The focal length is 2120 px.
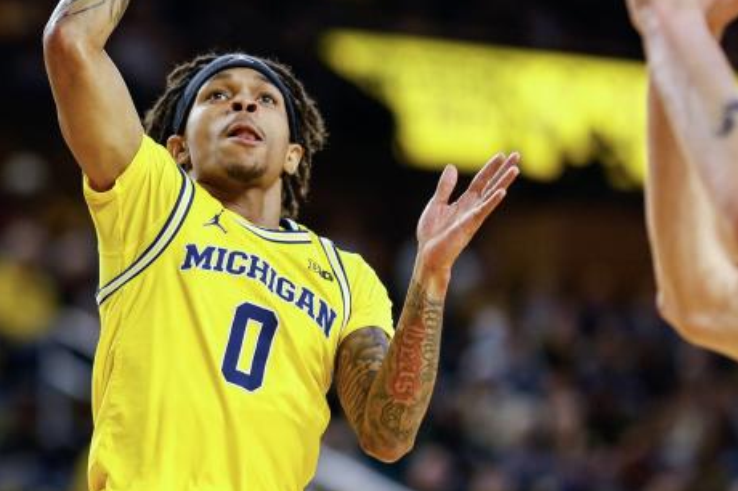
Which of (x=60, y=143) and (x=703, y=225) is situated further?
(x=60, y=143)

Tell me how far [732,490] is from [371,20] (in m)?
6.62

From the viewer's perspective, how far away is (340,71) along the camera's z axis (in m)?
21.2

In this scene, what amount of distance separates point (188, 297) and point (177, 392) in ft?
0.82

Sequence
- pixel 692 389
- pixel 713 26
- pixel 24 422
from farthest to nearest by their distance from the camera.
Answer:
1. pixel 692 389
2. pixel 24 422
3. pixel 713 26

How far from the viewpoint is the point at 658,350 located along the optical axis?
20.5 m

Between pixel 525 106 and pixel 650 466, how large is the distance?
225 inches

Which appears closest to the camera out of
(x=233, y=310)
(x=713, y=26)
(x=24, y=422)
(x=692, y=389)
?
(x=713, y=26)

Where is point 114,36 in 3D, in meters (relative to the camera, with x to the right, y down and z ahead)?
(-2.33, -1.92, 19.47)

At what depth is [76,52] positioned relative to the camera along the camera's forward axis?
5.08 metres

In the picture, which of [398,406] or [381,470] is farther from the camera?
[381,470]

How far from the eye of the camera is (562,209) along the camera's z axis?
938 inches

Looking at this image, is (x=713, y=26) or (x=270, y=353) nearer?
(x=713, y=26)

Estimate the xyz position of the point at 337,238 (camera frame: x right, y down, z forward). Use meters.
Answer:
(-0.32, -0.07, 21.94)

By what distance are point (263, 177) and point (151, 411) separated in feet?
2.59

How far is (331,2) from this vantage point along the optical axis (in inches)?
849

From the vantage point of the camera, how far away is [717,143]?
2946 mm

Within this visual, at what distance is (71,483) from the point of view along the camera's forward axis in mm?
14851

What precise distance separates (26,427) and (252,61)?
10.3 m

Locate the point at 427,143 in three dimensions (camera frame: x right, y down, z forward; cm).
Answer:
(60, -105, 2194)

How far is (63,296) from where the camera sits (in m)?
17.7

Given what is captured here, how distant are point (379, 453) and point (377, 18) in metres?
16.2

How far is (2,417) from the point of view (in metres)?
15.8
